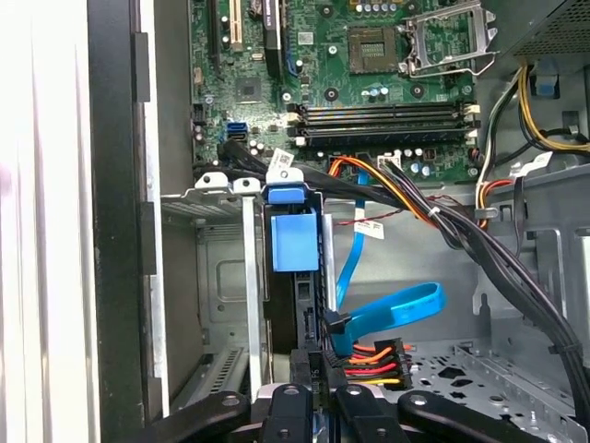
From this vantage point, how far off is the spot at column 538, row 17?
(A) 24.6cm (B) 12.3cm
A
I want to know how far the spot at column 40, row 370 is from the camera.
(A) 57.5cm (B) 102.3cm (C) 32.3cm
C
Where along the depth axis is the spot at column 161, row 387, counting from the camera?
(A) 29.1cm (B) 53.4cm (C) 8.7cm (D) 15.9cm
D
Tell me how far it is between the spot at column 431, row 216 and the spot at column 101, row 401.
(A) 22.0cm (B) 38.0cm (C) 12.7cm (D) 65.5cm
A
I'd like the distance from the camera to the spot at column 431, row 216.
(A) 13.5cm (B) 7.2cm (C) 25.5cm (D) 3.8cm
C
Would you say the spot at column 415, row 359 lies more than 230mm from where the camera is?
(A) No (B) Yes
B
